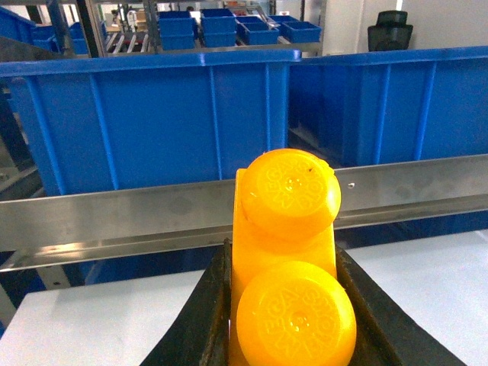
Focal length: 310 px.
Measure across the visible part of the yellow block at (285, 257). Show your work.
Actual size ≈ 2.8 cm
Opposite edges: (232, 257), (334, 257)
Size in pixels = 334 − 232 = 102 px
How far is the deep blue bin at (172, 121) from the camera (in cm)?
35.7
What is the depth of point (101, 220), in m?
0.39
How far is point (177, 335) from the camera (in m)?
0.06
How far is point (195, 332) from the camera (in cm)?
6.3
